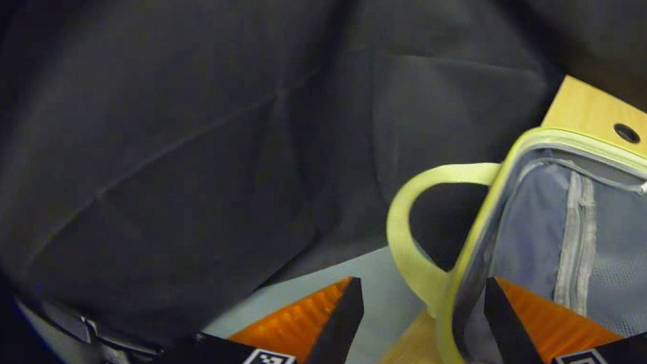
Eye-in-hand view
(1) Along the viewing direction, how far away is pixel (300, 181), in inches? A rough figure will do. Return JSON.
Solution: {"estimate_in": 32}
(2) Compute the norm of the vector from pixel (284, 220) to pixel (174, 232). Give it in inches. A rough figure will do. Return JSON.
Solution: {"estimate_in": 13}
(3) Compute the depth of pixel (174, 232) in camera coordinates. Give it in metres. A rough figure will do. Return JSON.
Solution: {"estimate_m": 0.65}
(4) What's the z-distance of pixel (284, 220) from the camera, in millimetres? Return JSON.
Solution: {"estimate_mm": 881}
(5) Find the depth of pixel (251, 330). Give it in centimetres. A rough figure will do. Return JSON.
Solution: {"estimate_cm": 10}
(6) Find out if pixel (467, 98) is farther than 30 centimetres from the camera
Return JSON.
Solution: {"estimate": true}
